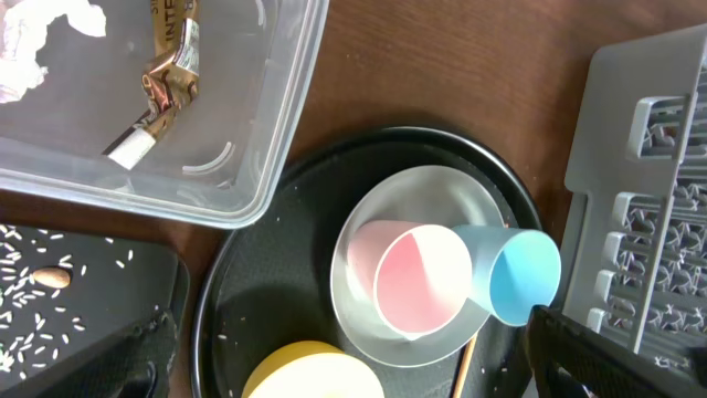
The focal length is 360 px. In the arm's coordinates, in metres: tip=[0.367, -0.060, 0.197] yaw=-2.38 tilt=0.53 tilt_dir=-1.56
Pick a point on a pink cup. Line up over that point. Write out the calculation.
Pink cup: pixel (423, 271)
Where the gripper would land: (257, 222)
Error right in the picture ≈ 0.105 m
Error up in the picture ≈ -0.030 m
Picture right, in the arm's axes = (cos(yaw), sin(yaw)) = (cos(-2.38), sin(-2.38)) = (-0.724, -0.690)
Picture up, in the arm's axes = (-sin(yaw), cos(yaw)) = (0.690, -0.724)
Move = error right × picture right + error up × picture up = 0.105 × (-0.724, -0.690) + (-0.030) × (0.690, -0.724) = (-0.097, -0.051) m
Target = tip + move = (0.367, -0.060) + (-0.097, -0.051) = (0.270, -0.111) m
Distance to move = √((-0.097)² + (-0.051)²) = 0.110 m
Lined up before moving (within 0.02 m)? 0.110 ≥ 0.02, so no
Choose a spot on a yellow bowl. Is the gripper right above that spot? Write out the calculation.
Yellow bowl: pixel (307, 369)
Where the gripper would land: (257, 222)
Error right in the picture ≈ 0.028 m
Error up in the picture ≈ -0.105 m
Picture right, in the arm's axes = (cos(yaw), sin(yaw)) = (cos(-2.38), sin(-2.38)) = (-0.724, -0.690)
Picture up, in the arm's axes = (-sin(yaw), cos(yaw)) = (0.690, -0.724)
Move = error right × picture right + error up × picture up = 0.028 × (-0.724, -0.690) + (-0.105) × (0.690, -0.724) = (-0.093, 0.057) m
Target = tip + move = (0.367, -0.060) + (-0.093, 0.057) = (0.274, -0.003) m
Distance to move = √((-0.093)² + 0.057²) = 0.109 m
Lined up (within 0.02 m)? 0.109 ≥ 0.02, so no
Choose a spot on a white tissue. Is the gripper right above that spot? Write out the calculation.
White tissue: pixel (30, 25)
Where the gripper would land: (257, 222)
Error right in the picture ≈ -0.123 m
Error up in the picture ≈ 0.117 m
Picture right, in the arm's axes = (cos(yaw), sin(yaw)) = (cos(-2.38), sin(-2.38)) = (-0.724, -0.690)
Picture up, in the arm's axes = (-sin(yaw), cos(yaw)) = (0.690, -0.724)
Move = error right × picture right + error up × picture up = -0.123 × (-0.724, -0.690) + 0.117 × (0.690, -0.724) = (0.170, 0.000) m
Target = tip + move = (0.367, -0.060) + (0.170, 0.000) = (0.537, -0.060) m
Distance to move = √(0.170² + 0.000²) = 0.170 m
Lined up (within 0.02 m)? 0.170 ≥ 0.02, so no
